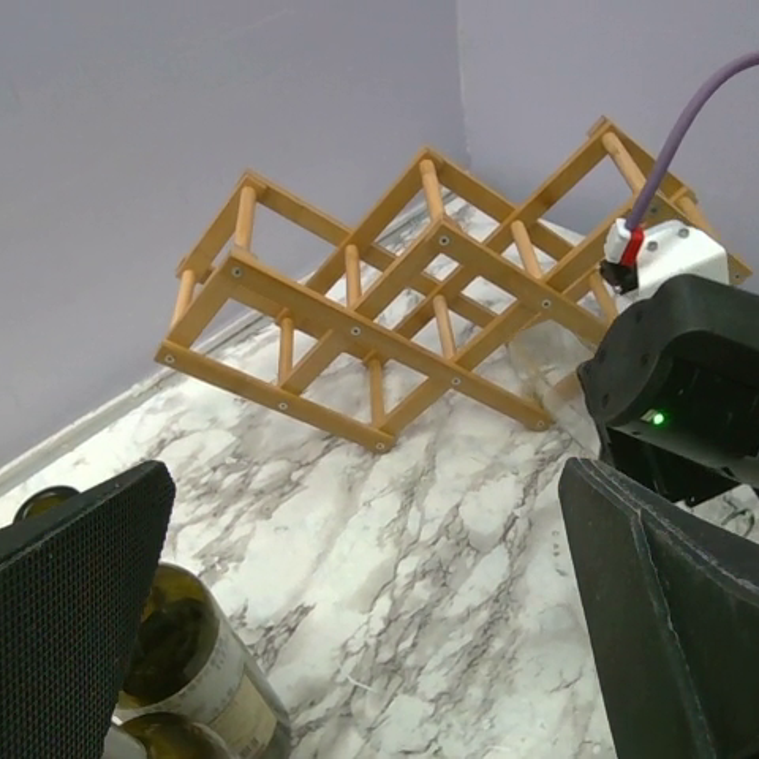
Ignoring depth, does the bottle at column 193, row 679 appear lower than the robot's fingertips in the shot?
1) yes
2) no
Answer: 1)
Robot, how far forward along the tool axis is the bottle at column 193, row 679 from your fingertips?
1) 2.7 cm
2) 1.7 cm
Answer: 1)
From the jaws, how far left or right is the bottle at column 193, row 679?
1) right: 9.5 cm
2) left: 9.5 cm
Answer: 2)
